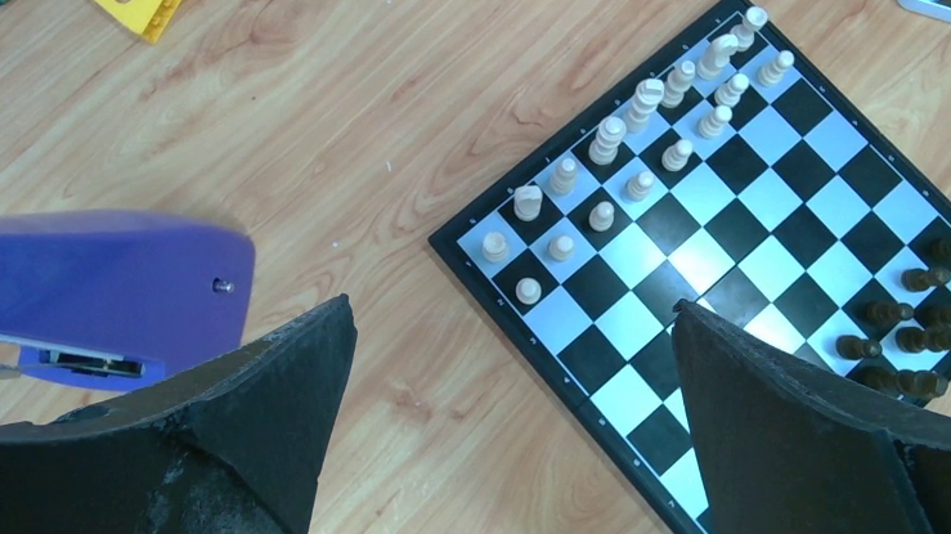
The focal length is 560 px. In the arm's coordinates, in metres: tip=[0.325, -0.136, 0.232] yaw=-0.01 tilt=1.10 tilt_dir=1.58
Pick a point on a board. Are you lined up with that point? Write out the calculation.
Board: at (779, 233)
Where the gripper would land if it went straight down: (524, 340)
Error right in the picture: about 0.166 m
Error up in the picture: about 0.071 m
Picture right, in the arm's axes = (cos(yaw), sin(yaw)) = (cos(-0.01), sin(-0.01)) = (1.000, -0.010)
Picture up, in the arm's axes = (-sin(yaw), cos(yaw)) = (0.010, 1.000)
Move = error right * picture right + error up * picture up = 0.166 * (1.000, -0.010) + 0.071 * (0.010, 1.000) = (0.167, 0.069) m
Target = tip + move = (0.325, -0.136) + (0.167, 0.069) = (0.492, -0.067) m
Length of the move = sqrt(0.167^2 + 0.069^2) = 0.181 m
Lined up (within 0.02 m)? 0.181 >= 0.02, so no
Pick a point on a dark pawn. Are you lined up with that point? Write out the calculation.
Dark pawn: at (858, 349)
Where the gripper would land if it went straight down: (524, 340)
Error right in the picture: about 0.204 m
Error up in the picture: about -0.004 m
Picture right, in the arm's axes = (cos(yaw), sin(yaw)) = (cos(-0.01), sin(-0.01)) = (1.000, -0.010)
Picture up, in the arm's axes = (-sin(yaw), cos(yaw)) = (0.010, 1.000)
Move = error right * picture right + error up * picture up = 0.204 * (1.000, -0.010) + (-0.004) * (0.010, 1.000) = (0.204, -0.006) m
Target = tip + move = (0.325, -0.136) + (0.204, -0.006) = (0.529, -0.142) m
Length of the move = sqrt(0.204^2 + (-0.006)^2) = 0.204 m
Lined up (within 0.02 m)? 0.204 >= 0.02, so no
